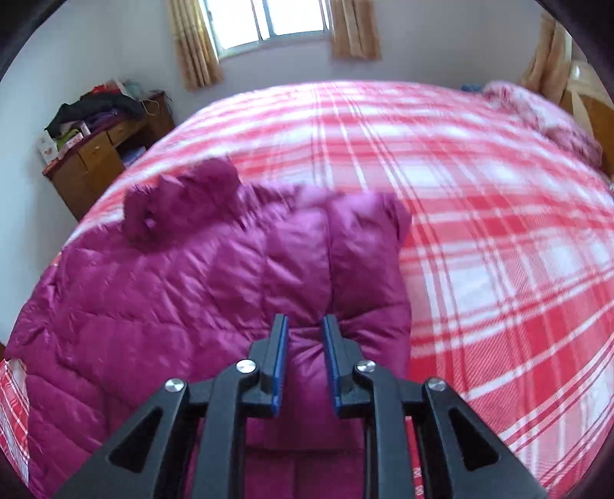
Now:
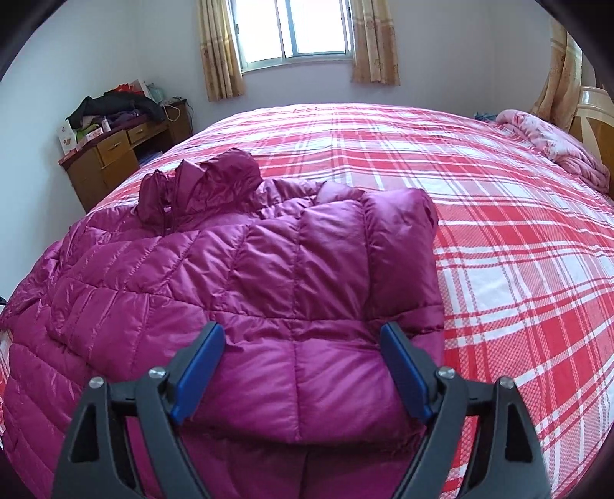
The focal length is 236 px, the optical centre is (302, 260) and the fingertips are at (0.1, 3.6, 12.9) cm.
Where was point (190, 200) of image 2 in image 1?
[171, 216]
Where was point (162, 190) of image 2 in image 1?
[144, 207]
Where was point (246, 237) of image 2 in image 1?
[218, 254]
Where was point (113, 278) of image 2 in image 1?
[109, 306]
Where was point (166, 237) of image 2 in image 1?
[150, 259]
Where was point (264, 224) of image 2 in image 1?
[236, 239]
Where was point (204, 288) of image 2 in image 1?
[183, 309]
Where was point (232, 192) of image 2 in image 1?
[212, 201]
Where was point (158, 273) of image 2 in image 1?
[145, 299]
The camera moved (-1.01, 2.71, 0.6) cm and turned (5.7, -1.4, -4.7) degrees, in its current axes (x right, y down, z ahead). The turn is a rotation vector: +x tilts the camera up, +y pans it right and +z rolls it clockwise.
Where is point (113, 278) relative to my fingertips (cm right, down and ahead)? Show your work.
Match in image 1: (109, 306)
Lens distortion: too large to triangulate
Estimated depth ≈ 15.4 cm
Right of the camera ≈ -16.4 cm
Down from the camera ≈ 1.6 cm
From the fingertips = (right, down, depth) − fingertips = (-16.4, 1.6, 15.4) − (0.1, 3.6, 12.9) = (-16.5, -2.0, 2.5) cm
Between the fingers? no
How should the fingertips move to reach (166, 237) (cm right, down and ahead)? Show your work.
Match in image 1: (150, 259)
Lens distortion: noticeable, but triangulation still works here
Without the rotation = (150, 259) rotated by (-5.7, 1.4, 4.7) degrees = (157, 270)
Disparity in y = 270 − 237 = 33 px
Pixels from centre = 270 − 260 = 10 px
Depth = (focal length × move down − pixels from centre × move ahead) / disparity = (236 × 2.71 − 10 × 0.6) / 33 = (639.56 − 6) / 33 = 633.56 / 33 = 19.2 cm
Right of the camera ≈ -12.6 cm
Down from the camera ≈ -2.1 cm
From the fingertips = (right, down, depth) − fingertips = (-12.6, -2.1, 19.2) − (0.1, 3.6, 12.9) = (-12.7, -5.7, 6.3) cm
Between the fingers? no
